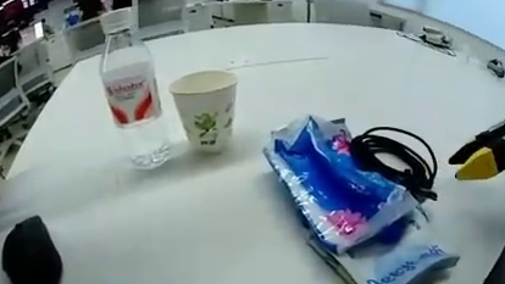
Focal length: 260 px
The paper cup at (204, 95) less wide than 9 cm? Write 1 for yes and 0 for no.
1
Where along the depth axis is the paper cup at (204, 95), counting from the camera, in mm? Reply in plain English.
The distance from the camera to the paper cup at (204, 95) is 241 mm.
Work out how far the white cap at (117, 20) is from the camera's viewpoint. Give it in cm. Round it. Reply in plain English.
The distance from the camera to the white cap at (117, 20) is 18 cm.
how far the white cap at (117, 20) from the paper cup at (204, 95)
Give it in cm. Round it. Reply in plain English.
The actual distance between the white cap at (117, 20) and the paper cup at (204, 95) is close to 11 cm.
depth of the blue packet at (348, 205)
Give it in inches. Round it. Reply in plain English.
The blue packet at (348, 205) appears at a camera distance of 8 in.
